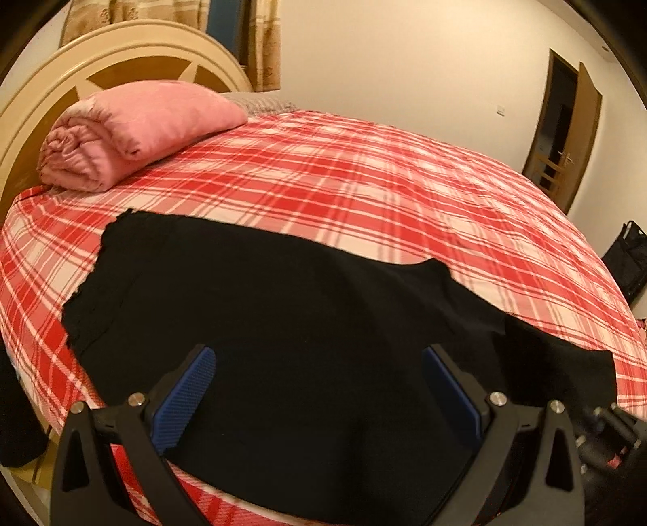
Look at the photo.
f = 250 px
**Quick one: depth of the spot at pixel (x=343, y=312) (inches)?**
In camera coordinates, the spot at pixel (x=343, y=312) has a depth of 6.5 inches.

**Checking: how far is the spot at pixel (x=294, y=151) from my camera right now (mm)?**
In this image, the depth of the spot at pixel (x=294, y=151) is roughly 507 millimeters.

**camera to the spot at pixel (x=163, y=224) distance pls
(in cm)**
In camera coordinates, the spot at pixel (x=163, y=224) has a depth of 20.3 centimeters.

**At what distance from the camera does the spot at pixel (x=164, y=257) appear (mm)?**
The spot at pixel (x=164, y=257) appears at a camera distance of 178 millimeters.

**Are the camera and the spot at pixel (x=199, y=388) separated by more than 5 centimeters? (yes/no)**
yes

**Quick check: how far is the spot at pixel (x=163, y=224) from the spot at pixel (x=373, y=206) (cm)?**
The distance from the spot at pixel (x=163, y=224) to the spot at pixel (x=373, y=206) is 27.2 centimeters.

